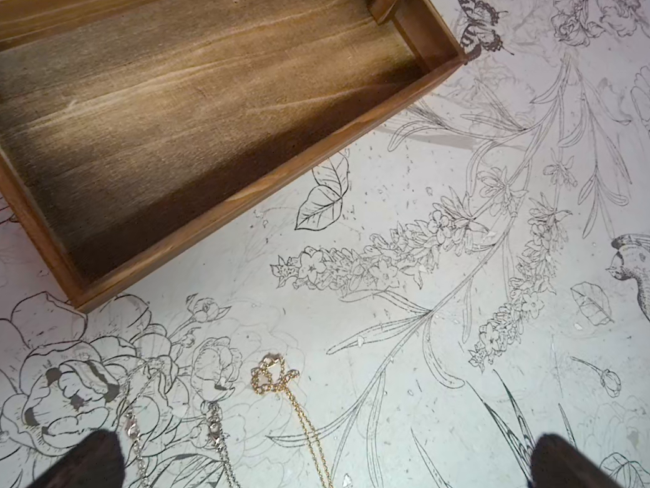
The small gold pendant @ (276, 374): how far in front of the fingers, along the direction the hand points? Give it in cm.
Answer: 12.0 centimetres
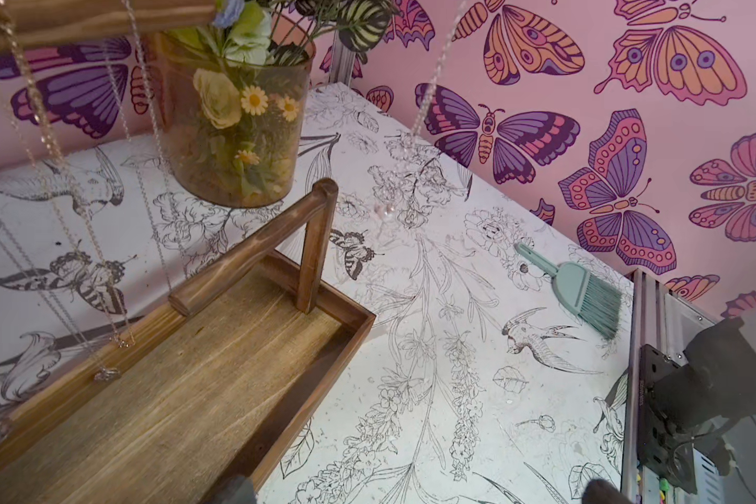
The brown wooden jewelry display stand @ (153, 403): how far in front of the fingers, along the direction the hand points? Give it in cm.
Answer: 15.3 centimetres
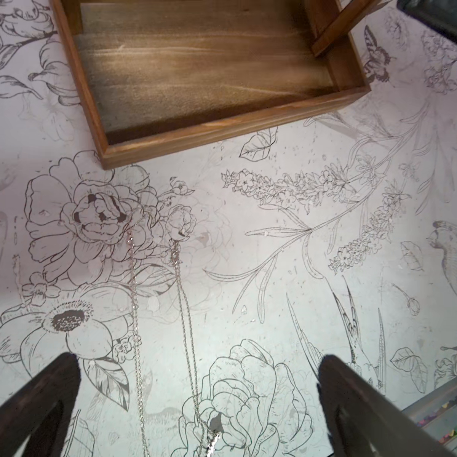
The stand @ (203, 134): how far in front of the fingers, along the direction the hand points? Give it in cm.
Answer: 16.8 centimetres
